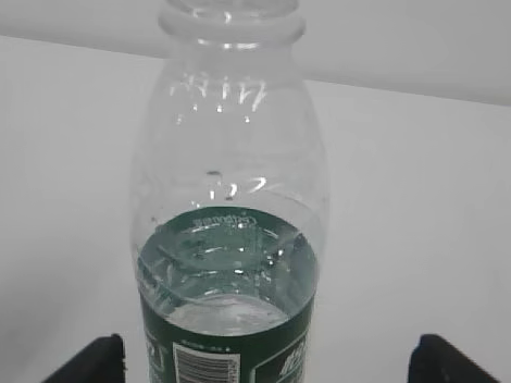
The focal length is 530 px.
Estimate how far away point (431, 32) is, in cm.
42.3
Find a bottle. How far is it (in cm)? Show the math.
Pixel: (229, 187)
Edges: (132, 228), (325, 228)
Span in pixels = 325 - 132 = 193 px
True span ≈ 10.9 cm
Distance from the camera = focal length × true span / span in pixels = 530 × 10.9 / 193 = 29.9 cm
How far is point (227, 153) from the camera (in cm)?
36.2
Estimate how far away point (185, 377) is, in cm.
16.9
